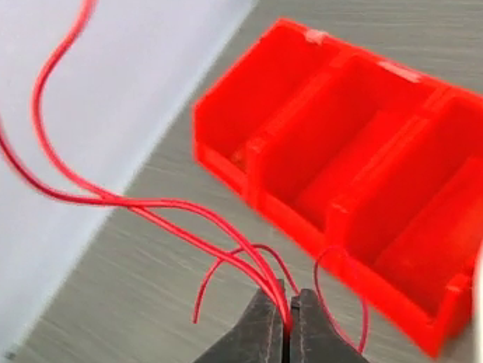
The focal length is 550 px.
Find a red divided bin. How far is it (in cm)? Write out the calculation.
Location: (412, 150)
Endpoints: (307, 251), (422, 74)
Size in the image = √((422 - 307)² + (251 - 74)²) = 211 px
True size ≈ 17.9 cm
Depth = focal length × true size / size in the image = 550 × 17.9 / 211 = 46.7 cm
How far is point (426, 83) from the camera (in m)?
0.456
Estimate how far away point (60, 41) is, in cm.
65.0
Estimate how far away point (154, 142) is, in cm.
72.3
